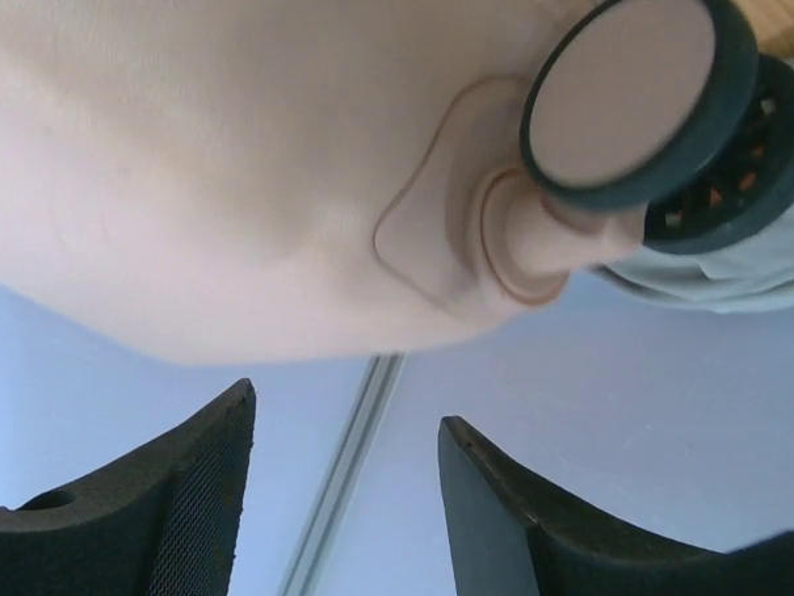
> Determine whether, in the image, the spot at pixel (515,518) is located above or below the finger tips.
below
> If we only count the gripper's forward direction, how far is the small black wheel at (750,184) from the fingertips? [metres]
0.04
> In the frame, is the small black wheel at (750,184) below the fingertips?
no
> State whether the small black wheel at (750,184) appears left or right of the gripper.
right
